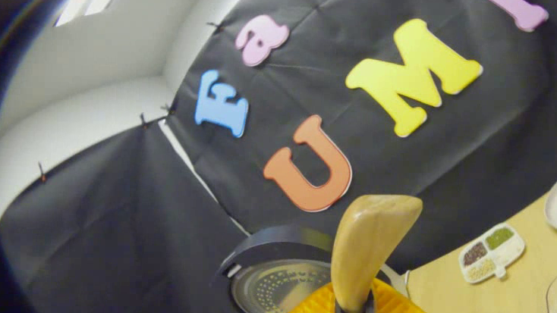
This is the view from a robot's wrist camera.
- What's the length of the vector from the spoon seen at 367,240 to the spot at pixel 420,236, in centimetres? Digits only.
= 70.9
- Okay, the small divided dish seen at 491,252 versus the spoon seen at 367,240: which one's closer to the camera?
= spoon
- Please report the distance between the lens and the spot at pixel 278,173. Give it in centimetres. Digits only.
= 89.4
